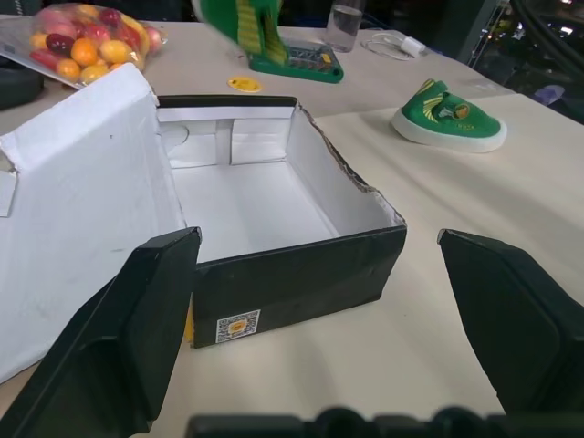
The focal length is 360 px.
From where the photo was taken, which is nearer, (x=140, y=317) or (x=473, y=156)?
(x=140, y=317)

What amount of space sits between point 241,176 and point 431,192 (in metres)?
0.200

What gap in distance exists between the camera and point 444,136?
45.5 cm

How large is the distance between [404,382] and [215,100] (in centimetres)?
24.8

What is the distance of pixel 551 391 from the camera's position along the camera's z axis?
61mm

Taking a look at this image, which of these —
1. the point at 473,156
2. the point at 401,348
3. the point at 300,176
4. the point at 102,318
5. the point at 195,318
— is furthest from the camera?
the point at 473,156

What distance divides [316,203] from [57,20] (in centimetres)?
35.9

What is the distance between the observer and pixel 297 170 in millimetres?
335

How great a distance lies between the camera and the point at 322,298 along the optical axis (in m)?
0.220

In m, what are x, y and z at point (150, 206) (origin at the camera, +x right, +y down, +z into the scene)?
(-0.080, -0.009, 0.203)

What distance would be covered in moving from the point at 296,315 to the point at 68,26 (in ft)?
1.358

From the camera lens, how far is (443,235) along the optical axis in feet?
0.328

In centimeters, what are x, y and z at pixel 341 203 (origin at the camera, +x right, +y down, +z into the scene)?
(3.8, -1.4, 27.2)

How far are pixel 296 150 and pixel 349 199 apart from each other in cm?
9.2

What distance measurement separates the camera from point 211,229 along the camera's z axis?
0.272 m

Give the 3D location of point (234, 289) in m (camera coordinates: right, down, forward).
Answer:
(-0.028, 0.034, 0.179)

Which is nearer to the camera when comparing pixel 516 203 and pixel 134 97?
pixel 134 97

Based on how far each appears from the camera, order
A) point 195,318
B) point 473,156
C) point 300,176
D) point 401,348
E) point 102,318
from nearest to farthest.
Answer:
point 102,318 → point 195,318 → point 401,348 → point 300,176 → point 473,156

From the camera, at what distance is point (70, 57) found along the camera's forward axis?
380mm

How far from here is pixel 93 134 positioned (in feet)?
0.869

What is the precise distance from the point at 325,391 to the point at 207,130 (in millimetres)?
224

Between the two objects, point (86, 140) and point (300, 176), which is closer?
point (86, 140)

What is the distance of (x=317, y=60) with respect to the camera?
54.5 centimetres
